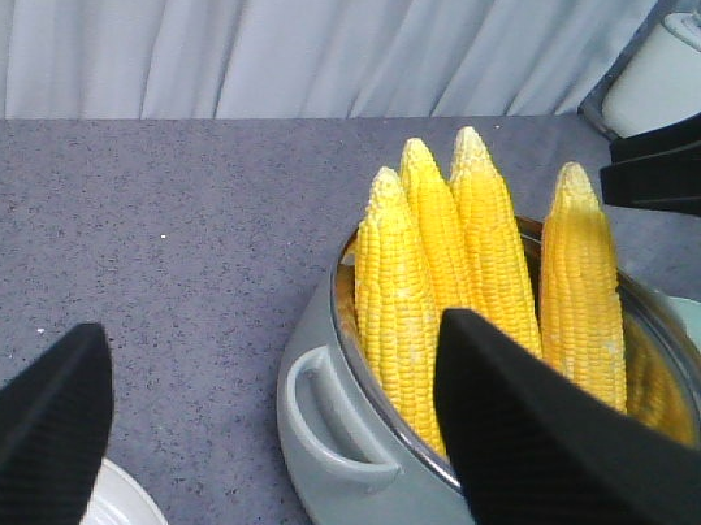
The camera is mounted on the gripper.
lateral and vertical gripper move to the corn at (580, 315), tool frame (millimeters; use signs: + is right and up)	201, -149
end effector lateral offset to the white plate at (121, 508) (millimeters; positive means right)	-78
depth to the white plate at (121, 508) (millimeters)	357
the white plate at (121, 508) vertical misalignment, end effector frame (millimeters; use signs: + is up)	-220
